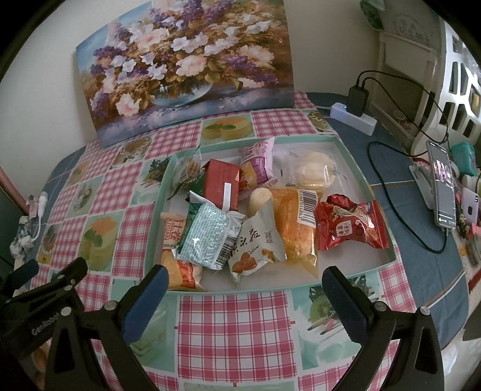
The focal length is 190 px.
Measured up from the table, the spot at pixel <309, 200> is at 4.9cm.
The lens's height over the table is 20.6cm.
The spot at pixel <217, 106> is 2.3cm above the table.
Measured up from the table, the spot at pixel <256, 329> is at 0.0cm.
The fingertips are 7.9cm off the table.
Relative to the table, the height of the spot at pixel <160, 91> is 9.7cm.
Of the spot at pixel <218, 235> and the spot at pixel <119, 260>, the spot at pixel <218, 235> is higher.
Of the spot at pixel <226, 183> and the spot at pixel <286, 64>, the spot at pixel <226, 183> is lower.
